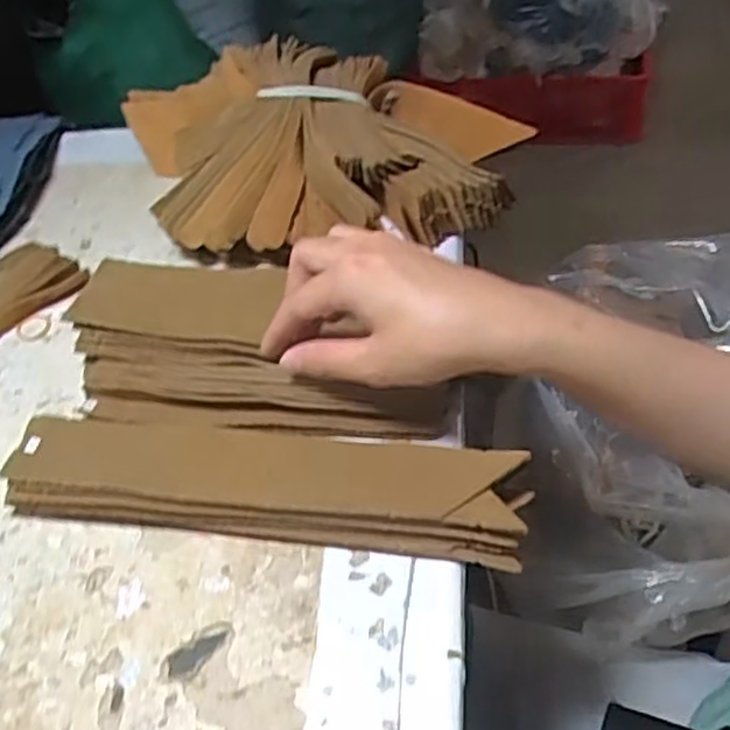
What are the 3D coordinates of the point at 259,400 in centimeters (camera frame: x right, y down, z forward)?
(-5.5, 1.8, 40.2)

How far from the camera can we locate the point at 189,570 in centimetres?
36.2

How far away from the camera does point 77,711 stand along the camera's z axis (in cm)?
32.3

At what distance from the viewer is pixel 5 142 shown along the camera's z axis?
22.17 inches

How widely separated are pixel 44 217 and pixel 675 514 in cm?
50.3

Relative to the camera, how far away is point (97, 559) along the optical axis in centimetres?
37.1

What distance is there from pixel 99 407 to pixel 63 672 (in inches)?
5.40

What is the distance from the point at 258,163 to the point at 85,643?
28.6 cm

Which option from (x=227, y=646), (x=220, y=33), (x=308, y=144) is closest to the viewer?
(x=227, y=646)

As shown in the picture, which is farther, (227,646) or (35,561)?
(35,561)

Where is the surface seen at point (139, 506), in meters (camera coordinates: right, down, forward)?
(-0.107, 0.067, 0.367)

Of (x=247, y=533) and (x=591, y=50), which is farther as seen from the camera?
(x=591, y=50)

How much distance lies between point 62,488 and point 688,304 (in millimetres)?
570

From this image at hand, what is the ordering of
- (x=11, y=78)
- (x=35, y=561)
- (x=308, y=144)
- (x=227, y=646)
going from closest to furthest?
(x=227, y=646)
(x=35, y=561)
(x=308, y=144)
(x=11, y=78)

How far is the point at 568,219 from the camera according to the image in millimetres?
1916

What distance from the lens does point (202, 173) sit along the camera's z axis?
50.3 cm

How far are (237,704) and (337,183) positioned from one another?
0.292m

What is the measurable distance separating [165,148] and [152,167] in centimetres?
1.8

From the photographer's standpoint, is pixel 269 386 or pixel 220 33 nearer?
pixel 269 386

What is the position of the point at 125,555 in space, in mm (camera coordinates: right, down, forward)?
(-114, 91, 370)

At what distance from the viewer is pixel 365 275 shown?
0.349m

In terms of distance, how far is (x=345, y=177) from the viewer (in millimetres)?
463

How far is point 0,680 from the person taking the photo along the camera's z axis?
33.5 cm
